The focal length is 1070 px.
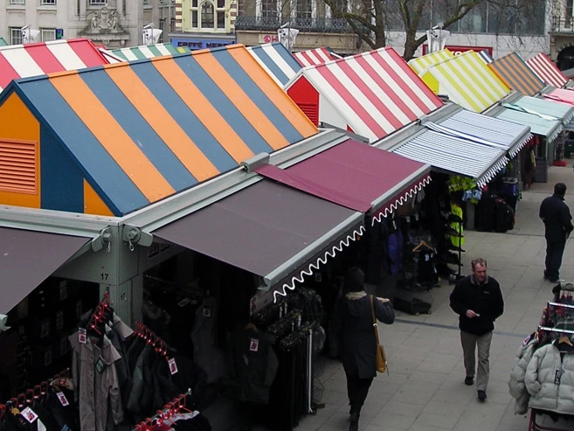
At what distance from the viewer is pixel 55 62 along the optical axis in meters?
14.3

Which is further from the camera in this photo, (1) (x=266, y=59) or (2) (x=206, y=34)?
(2) (x=206, y=34)

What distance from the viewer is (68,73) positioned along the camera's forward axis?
9.08 m

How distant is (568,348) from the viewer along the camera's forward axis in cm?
889

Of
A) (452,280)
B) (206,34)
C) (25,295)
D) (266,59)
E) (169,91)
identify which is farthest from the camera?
(206,34)

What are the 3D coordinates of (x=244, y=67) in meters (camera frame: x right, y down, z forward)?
(-0.50, -1.72, 12.50)

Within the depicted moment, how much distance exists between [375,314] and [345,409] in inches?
50.3

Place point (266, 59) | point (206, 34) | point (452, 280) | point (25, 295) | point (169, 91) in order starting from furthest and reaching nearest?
point (206, 34)
point (266, 59)
point (452, 280)
point (169, 91)
point (25, 295)

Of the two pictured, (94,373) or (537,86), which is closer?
(94,373)

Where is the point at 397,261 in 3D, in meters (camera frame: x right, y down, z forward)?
(1.41, 0.59, 13.84)

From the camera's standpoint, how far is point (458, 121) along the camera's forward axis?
1758 cm

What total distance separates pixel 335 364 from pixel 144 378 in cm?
400

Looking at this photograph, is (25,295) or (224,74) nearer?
(25,295)

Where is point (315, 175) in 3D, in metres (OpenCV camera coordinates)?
(0.29, -0.41, 11.00)

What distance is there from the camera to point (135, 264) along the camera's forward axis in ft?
26.5

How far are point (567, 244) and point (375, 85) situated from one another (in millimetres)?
4664

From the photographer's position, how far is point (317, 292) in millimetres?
11758

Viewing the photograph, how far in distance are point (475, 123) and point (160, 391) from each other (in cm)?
1091

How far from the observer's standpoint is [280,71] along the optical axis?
19.4m

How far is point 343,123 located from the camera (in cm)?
1435

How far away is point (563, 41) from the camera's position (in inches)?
2205

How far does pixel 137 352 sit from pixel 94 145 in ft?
5.87

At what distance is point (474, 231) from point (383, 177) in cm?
829
